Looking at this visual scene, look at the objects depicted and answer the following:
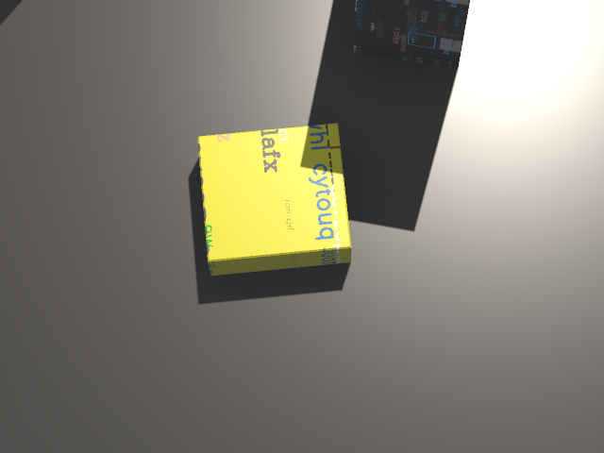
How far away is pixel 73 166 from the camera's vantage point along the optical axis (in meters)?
0.98

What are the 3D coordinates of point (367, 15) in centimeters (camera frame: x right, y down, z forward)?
(3.5, -11.3, 95.1)

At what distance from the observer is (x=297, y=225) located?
94.2 centimetres

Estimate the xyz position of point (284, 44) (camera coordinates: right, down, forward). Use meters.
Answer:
(-0.010, -0.103, 1.004)

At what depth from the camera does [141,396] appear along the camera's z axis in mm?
943

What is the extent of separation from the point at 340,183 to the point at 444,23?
10.1 cm

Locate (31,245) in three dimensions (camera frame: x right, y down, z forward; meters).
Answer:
(-0.147, 0.011, 0.970)

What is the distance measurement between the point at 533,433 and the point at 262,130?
0.709ft

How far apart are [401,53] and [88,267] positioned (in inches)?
8.26

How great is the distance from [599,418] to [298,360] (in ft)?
0.53

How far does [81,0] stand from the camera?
101.4 cm

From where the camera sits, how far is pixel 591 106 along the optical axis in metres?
0.99

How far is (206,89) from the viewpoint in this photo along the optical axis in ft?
3.27

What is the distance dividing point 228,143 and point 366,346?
13.2cm

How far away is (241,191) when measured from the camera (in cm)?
94.8

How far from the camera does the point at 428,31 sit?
0.96 meters

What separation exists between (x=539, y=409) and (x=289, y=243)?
6.23 inches

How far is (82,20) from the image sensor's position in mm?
1011
